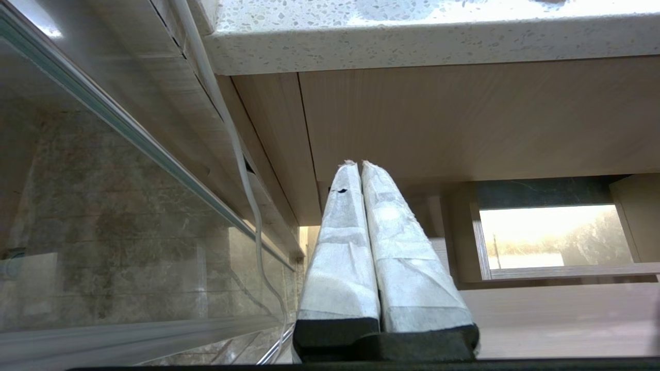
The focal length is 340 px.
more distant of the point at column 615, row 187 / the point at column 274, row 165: point at column 615, row 187
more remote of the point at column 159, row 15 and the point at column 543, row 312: point at column 543, row 312
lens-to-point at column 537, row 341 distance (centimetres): 66.3
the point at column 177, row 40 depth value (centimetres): 18.6
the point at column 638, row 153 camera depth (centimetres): 47.5
